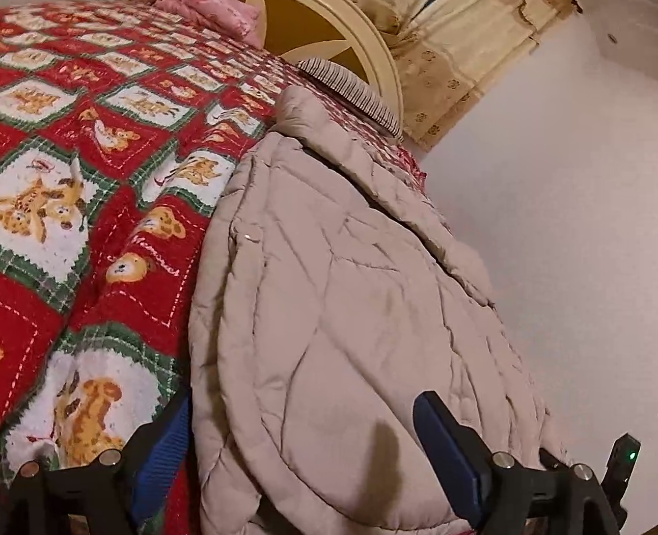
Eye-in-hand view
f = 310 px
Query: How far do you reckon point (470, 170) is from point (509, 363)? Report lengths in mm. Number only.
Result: 2151
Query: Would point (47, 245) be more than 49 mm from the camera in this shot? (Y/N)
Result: Y
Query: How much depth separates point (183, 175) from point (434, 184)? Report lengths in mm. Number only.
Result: 1982
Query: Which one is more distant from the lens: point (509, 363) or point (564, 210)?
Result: point (564, 210)
